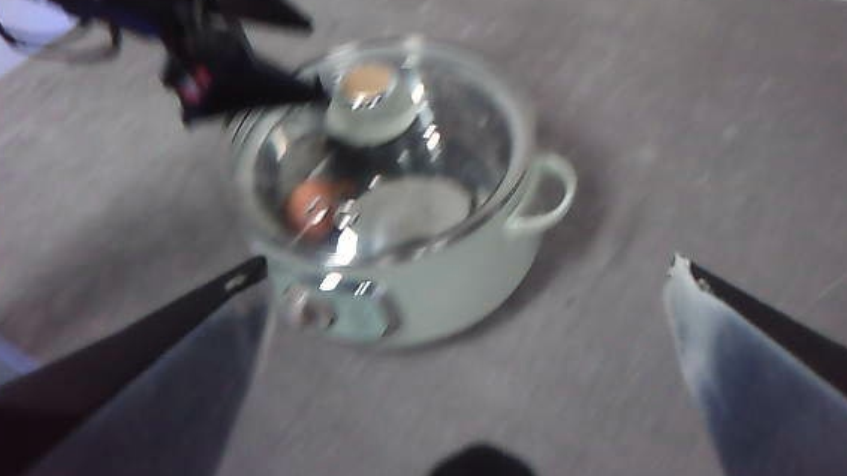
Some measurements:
Would you say the pot at (431, 295) is left or right of the gripper? Left.
How much approach distance remains between the fingertips and the pot at (431, 295)? 11.3 inches.
wrist camera vertical offset from the gripper axis to the pot at (431, 295) 7.8 inches down.
